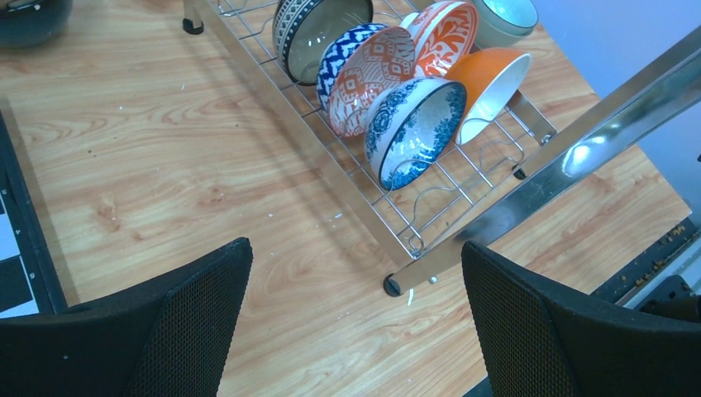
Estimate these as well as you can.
gap between jaw tips and the dark bowl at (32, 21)?
14.7 in
